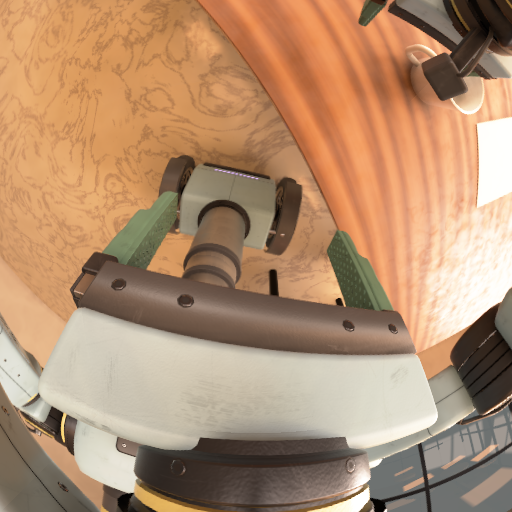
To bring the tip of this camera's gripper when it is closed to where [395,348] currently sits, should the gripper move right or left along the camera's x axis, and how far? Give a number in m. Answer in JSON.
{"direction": "right", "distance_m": 0.046}

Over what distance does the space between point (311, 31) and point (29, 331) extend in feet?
10.54

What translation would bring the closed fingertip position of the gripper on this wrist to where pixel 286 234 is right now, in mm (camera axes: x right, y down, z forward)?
(115, -59, 702)

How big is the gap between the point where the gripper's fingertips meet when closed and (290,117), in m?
0.23

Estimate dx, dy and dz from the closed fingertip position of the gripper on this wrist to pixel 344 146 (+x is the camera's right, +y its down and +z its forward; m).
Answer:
(0.136, -0.147, 0.152)

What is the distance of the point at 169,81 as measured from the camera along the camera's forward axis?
2.501ft

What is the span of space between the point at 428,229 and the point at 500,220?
0.30 m

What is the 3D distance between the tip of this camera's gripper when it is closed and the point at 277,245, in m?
0.75

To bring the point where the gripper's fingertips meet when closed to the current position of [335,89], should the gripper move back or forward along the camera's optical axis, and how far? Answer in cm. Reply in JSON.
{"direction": "forward", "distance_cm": 9.8}

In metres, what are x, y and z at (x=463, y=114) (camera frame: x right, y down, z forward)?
(0.384, -0.262, 0.229)

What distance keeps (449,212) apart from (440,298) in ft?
1.06

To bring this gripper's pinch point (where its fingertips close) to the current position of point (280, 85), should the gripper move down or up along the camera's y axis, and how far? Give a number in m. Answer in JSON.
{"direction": "up", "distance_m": 0.216}

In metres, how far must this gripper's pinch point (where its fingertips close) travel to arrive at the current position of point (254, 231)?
0.69

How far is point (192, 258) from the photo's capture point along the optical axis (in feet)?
1.86

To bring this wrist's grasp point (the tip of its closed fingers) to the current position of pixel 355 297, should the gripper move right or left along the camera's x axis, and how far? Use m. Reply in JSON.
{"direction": "right", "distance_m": 0.053}

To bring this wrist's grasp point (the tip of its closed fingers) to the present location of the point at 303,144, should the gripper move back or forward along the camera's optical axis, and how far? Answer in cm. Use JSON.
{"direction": "forward", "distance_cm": 15.5}

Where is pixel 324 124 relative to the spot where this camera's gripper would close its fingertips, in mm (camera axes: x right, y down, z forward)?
(100, -172, 134)

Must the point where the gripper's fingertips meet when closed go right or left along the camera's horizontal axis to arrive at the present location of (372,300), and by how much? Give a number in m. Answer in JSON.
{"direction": "right", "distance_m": 0.056}

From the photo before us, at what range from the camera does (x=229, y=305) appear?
0.06m

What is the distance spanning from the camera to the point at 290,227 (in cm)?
83.9
